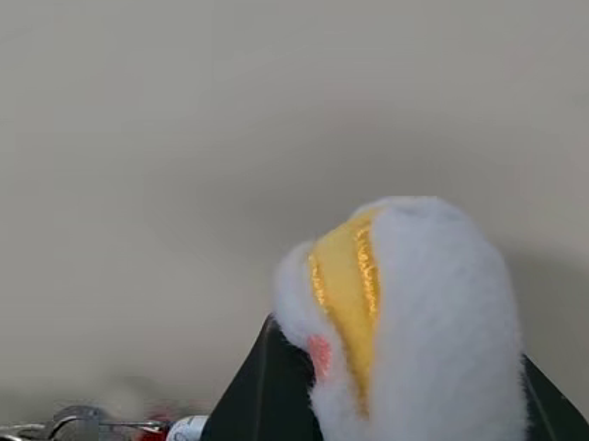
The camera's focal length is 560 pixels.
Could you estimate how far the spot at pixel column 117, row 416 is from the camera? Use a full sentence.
Along the camera's viewing axis, the spot at pixel column 117, row 416 is 118 millimetres out.
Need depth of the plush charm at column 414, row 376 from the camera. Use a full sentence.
Looking through the camera, the plush charm at column 414, row 376 is about 59 millimetres away.
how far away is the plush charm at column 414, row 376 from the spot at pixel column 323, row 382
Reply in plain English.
Straight-line distance, the spot at pixel column 323, row 382 to the plush charm at column 414, row 376: 11 millimetres.
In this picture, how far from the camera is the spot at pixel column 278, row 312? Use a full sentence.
From the viewpoint of this photo, the spot at pixel column 278, row 312 is 78 millimetres away.
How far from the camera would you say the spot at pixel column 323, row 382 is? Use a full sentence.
The distance from the camera to the spot at pixel column 323, row 382 is 64 millimetres.
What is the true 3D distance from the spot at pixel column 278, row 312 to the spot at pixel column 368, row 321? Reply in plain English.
Straight-line distance, the spot at pixel column 278, row 312 to the spot at pixel column 368, row 321: 17 millimetres.
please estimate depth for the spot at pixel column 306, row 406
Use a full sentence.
The image puts the spot at pixel column 306, row 406 at a depth of 63 millimetres.
